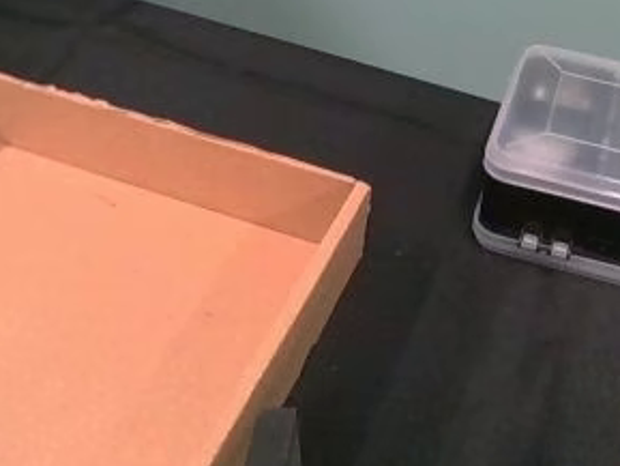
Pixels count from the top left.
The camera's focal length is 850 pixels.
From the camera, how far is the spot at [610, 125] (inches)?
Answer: 13.3 inches
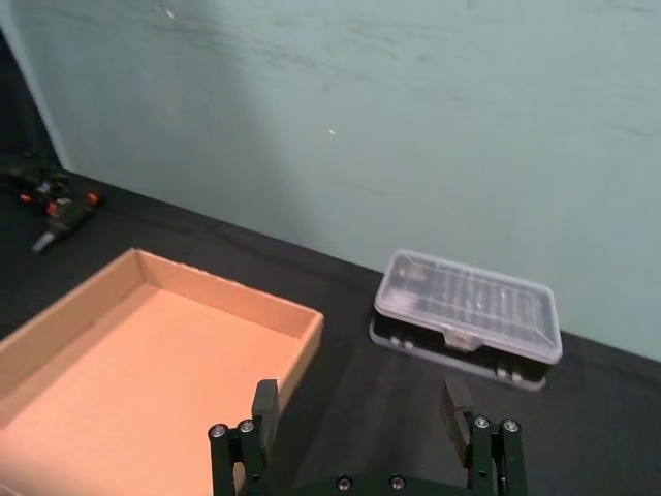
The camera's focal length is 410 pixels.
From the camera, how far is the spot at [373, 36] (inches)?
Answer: 22.3 inches
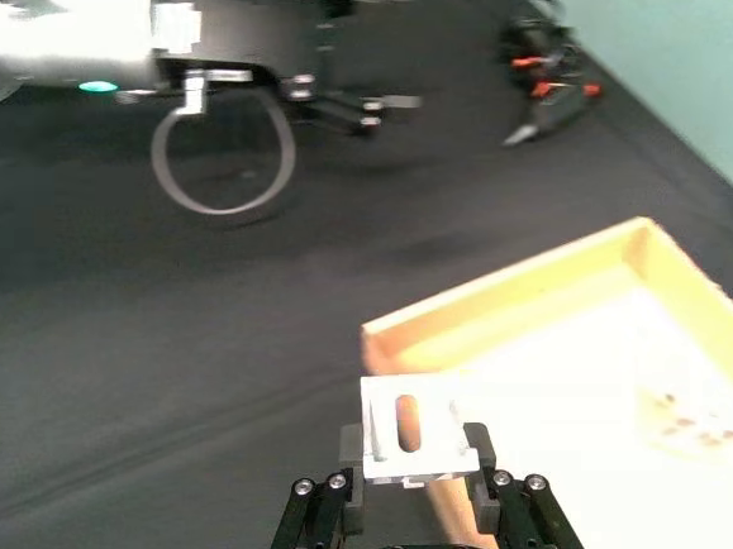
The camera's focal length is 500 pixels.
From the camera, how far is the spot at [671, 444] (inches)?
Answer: 10.8 inches
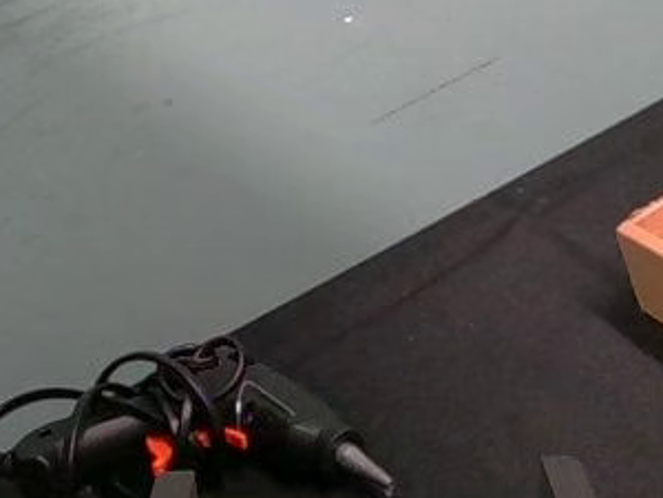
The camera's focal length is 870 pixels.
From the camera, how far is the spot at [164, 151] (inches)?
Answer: 25.5 inches
